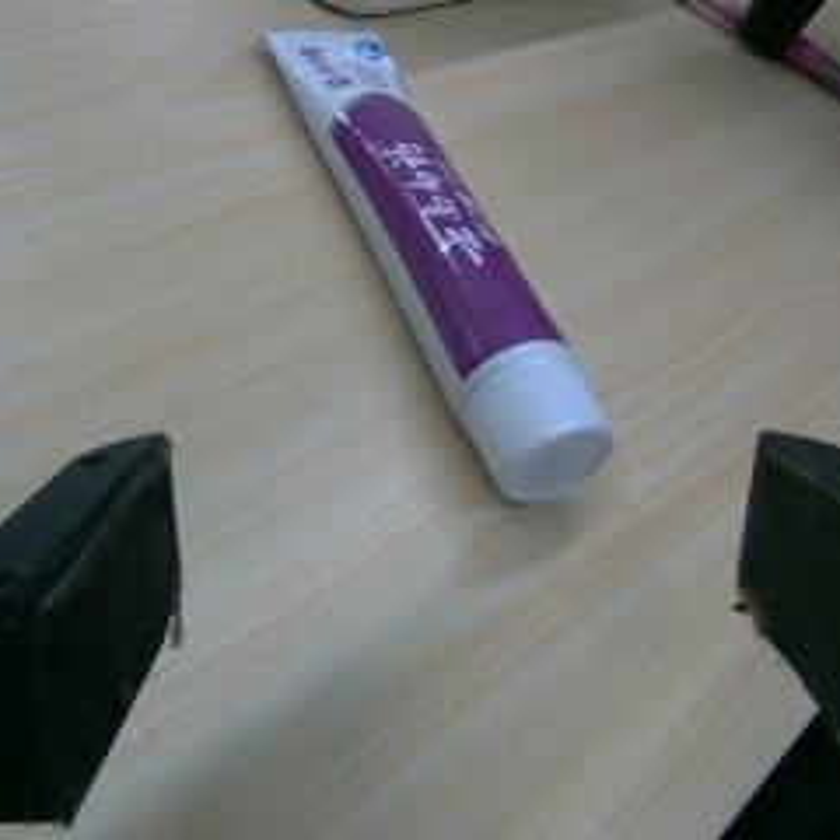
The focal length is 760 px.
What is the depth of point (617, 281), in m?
0.23
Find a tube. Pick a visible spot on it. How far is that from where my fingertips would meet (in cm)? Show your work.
Where the fingertips would meet: at (467, 470), depth ≈ 11.4 cm
Tube: at (502, 362), depth ≈ 16.2 cm
Ahead = object depth − fingertip depth = 16.2 − 11.4 = 4.8 cm
Right of the fingertips ≈ 1.2 cm
Down from the fingertips ≈ -2.0 cm
Distance = √(ahead² + right² + down²) = √(4.8² + 1.2² + (-2.0)²) = 5.3 cm
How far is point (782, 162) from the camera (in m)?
0.29
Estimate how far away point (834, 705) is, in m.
0.08
